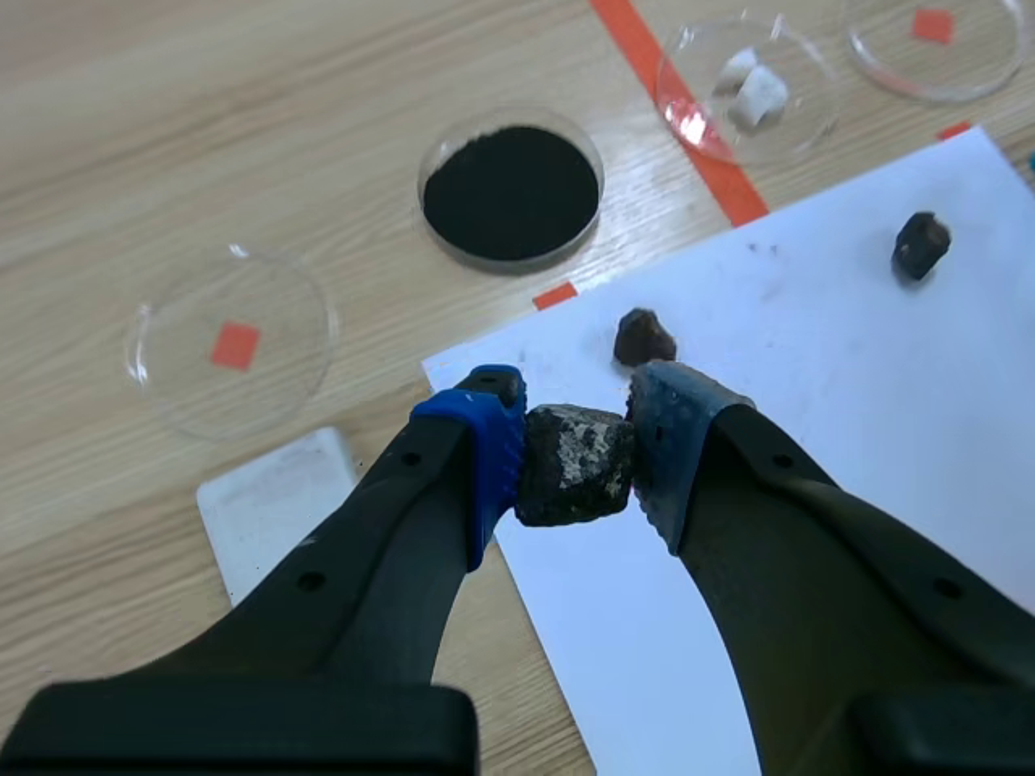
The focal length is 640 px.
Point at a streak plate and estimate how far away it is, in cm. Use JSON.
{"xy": [280, 505], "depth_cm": 24.8}
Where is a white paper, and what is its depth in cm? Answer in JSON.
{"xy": [840, 338], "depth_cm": 27.6}
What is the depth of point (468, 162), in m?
0.307
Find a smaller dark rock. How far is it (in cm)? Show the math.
Position in the image: (642, 338)
Endpoints: (615, 337), (671, 337)
Span in the image = 671 - 615 = 56 px
Actual span ≈ 2.3 cm
Distance from the camera = focal length · actual span / span in the image = 640 · 2.3 / 56 = 26.3 cm
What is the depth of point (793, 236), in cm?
29.2
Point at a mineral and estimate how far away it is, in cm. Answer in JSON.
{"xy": [571, 469], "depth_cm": 12.6}
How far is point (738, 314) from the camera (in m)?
0.281
